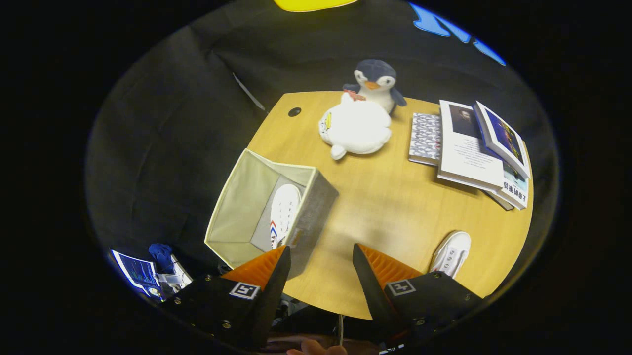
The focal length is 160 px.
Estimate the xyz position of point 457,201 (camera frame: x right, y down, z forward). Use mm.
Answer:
(333, 50, 289)

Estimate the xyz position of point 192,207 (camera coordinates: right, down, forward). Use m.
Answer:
(-0.762, 0.162, 0.724)

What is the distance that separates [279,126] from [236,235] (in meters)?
0.48

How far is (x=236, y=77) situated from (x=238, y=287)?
3.562 feet

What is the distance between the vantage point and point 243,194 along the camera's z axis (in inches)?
14.30

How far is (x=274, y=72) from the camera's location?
564 millimetres

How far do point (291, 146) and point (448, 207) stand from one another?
50.6 cm

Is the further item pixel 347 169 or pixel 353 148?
pixel 347 169

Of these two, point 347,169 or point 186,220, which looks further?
point 186,220

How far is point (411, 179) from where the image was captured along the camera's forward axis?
35.4cm

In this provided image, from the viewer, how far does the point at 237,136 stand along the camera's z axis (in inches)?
34.55

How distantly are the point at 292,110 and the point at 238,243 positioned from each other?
0.60 metres

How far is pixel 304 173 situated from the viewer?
0.29m

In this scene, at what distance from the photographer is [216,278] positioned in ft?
0.22

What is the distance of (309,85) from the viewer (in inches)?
23.54

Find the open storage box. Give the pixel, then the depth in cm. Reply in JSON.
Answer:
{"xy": [232, 212], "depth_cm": 34.1}

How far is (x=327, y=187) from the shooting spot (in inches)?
12.45

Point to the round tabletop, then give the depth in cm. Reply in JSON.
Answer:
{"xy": [385, 197], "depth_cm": 36.0}

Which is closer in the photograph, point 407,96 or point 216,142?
point 407,96
